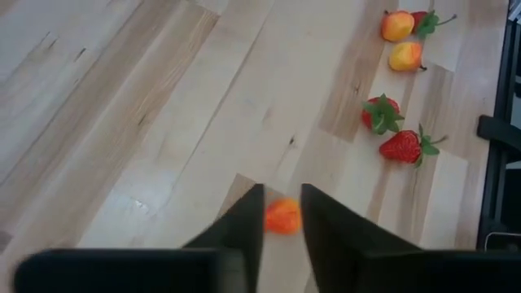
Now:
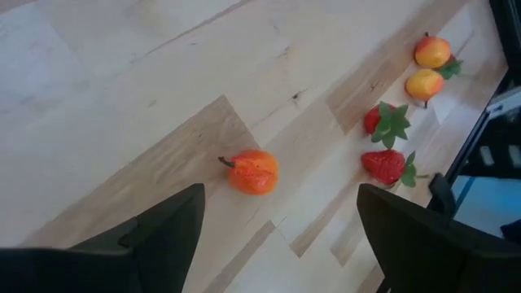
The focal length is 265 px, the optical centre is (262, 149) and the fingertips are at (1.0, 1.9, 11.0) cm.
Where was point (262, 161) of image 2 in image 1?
[284, 207]
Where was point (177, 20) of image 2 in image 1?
[185, 145]
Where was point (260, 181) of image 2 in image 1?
[291, 221]
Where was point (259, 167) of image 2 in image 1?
[284, 212]
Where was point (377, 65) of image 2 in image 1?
[351, 68]
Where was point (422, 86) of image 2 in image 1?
[402, 60]
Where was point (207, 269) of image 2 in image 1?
out of view
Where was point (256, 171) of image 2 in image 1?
[284, 216]
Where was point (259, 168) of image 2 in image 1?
[284, 213]
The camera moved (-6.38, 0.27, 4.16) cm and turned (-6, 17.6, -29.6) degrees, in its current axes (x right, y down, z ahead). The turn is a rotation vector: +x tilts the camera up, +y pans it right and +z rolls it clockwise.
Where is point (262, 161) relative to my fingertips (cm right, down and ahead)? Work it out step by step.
In image 1: (284, 207)
Lens distortion: small
Without the rotation = (284, 207) rotated by (6, -17.6, 29.6) degrees = (180, 163)
Disparity in x = 180 - 262 = -82 px
Pixels from centre = 180 - 262 = -82 px
Depth = (focal length * move right - pixels from centre * move ahead) / disparity = (265 * (-6.38) - (-82) * 4.16) / (-82) = (-1690.7 - (-341.12)) / (-82) = -1349.58 / (-82) = 16.5 cm
Right of the camera = (x - centre x) * depth / focal length = (262 - 262) * 16.5 / 265 = 0.0 cm
Down from the camera = (y - centre y) * depth / focal length = (161 - 149) * 16.5 / 265 = 0.7 cm
Offset = (right, down, depth) - fingertips = (0.0, 0.7, 16.5) - (1.0, 1.9, 11.0) = (-1.0, -1.2, 5.5) cm
Would closing now pinch that exact spot? no
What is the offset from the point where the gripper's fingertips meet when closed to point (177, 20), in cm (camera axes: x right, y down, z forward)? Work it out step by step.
In image 1: (185, 145)
Lens distortion: small
Without the rotation = (185, 145) rotated by (6, -17.6, 29.6) degrees = (109, 49)
Disparity in x = 109 - 177 = -68 px
Pixels from centre = 109 - 262 = -153 px
Depth = (focal length * move right - pixels from centre * move ahead) / disparity = (265 * (-6.38) - (-153) * 4.16) / (-68) = (-1690.7 - (-636.48)) / (-68) = -1054.22 / (-68) = 15.5 cm
Right of the camera = (x - centre x) * depth / focal length = (177 - 262) * 15.5 / 265 = -5.0 cm
Down from the camera = (y - centre y) * depth / focal length = (20 - 149) * 15.5 / 265 = -7.5 cm
Offset = (right, down, depth) - fingertips = (-5.0, -7.5, 15.5) - (1.0, 1.9, 11.0) = (-6.0, -9.4, 4.5) cm
Would closing now pinch that exact spot? no
